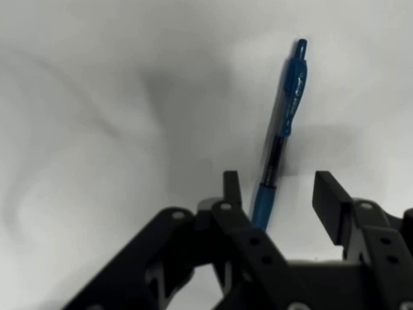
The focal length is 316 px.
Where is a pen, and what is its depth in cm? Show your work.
Location: (281, 142)
Endpoints: (267, 131), (289, 136)
Apparent size = √((289 − 267)² + (136 − 131)²) = 23 px
True size ≈ 1.3 cm
Depth = focal length × true size / apparent size = 316 × 1.3 / 23 = 17.9 cm
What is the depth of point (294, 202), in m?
0.203
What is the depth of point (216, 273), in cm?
12.3
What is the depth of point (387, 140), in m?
0.192
